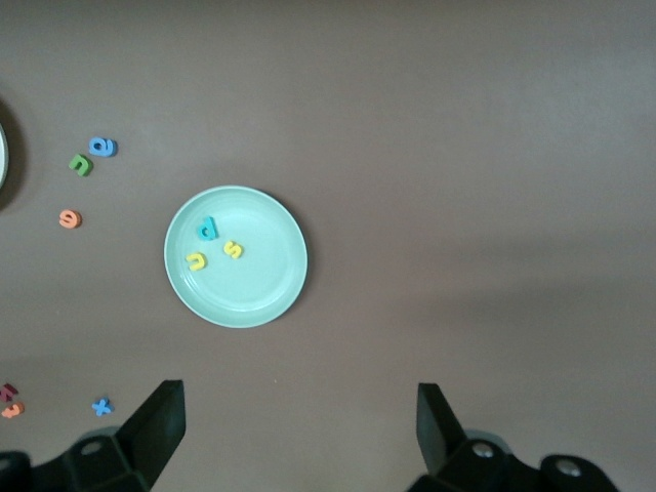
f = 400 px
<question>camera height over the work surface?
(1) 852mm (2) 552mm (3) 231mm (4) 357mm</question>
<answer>2</answer>
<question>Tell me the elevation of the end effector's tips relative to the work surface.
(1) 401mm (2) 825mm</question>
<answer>1</answer>
